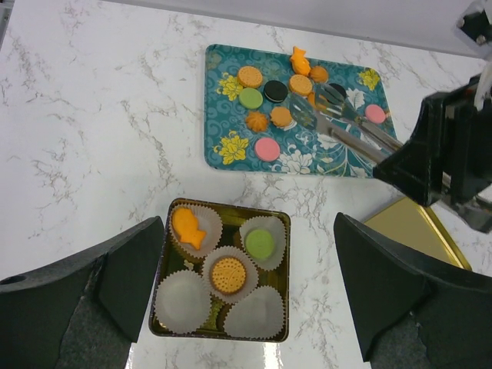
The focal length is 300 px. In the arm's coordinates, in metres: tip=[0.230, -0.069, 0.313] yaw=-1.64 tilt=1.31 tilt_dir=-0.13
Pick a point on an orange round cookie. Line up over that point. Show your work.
Orange round cookie: at (227, 274)
Spot straight below the gripper: (202, 283)
Error right in the picture ≈ 0.034 m
Error up in the picture ≈ 0.013 m
Picture right, in the arm's axes = (cos(yaw), sin(yaw)) = (cos(-1.64), sin(-1.64)) = (-0.069, -0.998)
Picture up, in the arm's axes = (-sin(yaw), cos(yaw)) = (0.998, -0.069)
Move = error right · picture right + error up · picture up = 0.034 · (-0.069, -0.998) + 0.013 · (0.998, -0.069) = (0.011, -0.035) m
Target = tip + move = (0.230, -0.069) + (0.011, -0.035) = (0.241, -0.104) m
Distance to move = √(0.011² + (-0.035)²) = 0.037 m
Already lined up (within 0.02 m)? 0.037 ≥ 0.02, so no
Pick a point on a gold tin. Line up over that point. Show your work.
Gold tin: at (233, 215)
Spot straight below the gripper: (202, 283)
Error right in the picture ≈ 0.039 m
Error up in the picture ≈ 0.096 m
Picture right, in the arm's axes = (cos(yaw), sin(yaw)) = (cos(-1.64), sin(-1.64)) = (-0.069, -0.998)
Picture up, in the arm's axes = (-sin(yaw), cos(yaw)) = (0.998, -0.069)
Move = error right · picture right + error up · picture up = 0.039 · (-0.069, -0.998) + 0.096 · (0.998, -0.069) = (0.093, -0.046) m
Target = tip + move = (0.230, -0.069) + (0.093, -0.046) = (0.323, -0.115) m
Distance to move = √(0.093² + (-0.046)²) = 0.104 m
Already lined up (within 0.02 m)? 0.104 ≥ 0.02, so no
